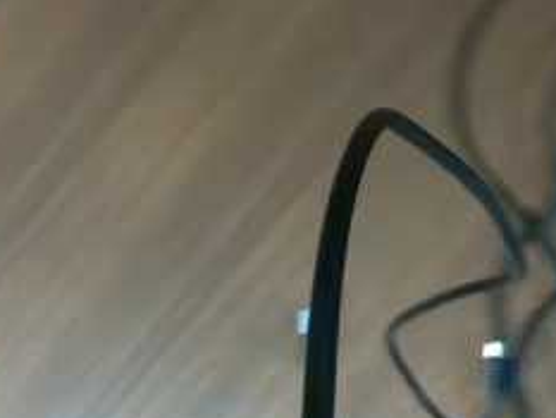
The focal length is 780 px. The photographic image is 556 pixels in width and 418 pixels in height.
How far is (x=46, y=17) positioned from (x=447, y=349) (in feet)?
1.038

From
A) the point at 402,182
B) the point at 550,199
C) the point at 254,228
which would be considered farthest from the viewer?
the point at 254,228

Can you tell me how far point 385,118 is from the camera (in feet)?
1.282

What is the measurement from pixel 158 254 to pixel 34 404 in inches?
4.62

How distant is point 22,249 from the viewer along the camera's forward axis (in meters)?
0.472

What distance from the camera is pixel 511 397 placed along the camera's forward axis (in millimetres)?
356

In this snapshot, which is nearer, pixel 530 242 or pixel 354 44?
pixel 530 242

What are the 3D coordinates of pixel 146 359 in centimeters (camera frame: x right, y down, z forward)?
(-7.2, 8.4, 43.0)

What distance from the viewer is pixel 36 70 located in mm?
486

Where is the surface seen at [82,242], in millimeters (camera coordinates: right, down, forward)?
(-114, 20, 456)

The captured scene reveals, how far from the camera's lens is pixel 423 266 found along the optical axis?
380mm

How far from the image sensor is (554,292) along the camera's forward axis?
0.355 metres

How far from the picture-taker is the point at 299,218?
1.338 ft

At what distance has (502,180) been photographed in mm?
371

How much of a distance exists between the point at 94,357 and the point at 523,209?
0.818 ft

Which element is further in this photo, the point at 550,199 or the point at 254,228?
the point at 254,228

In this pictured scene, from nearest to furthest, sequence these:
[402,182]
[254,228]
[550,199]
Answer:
[550,199]
[402,182]
[254,228]

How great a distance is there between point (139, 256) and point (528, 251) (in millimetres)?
212

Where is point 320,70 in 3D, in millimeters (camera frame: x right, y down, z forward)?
(24, -74, 416)

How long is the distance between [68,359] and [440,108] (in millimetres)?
252

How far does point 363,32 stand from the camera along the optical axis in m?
0.410

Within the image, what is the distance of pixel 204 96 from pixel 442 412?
0.214 m
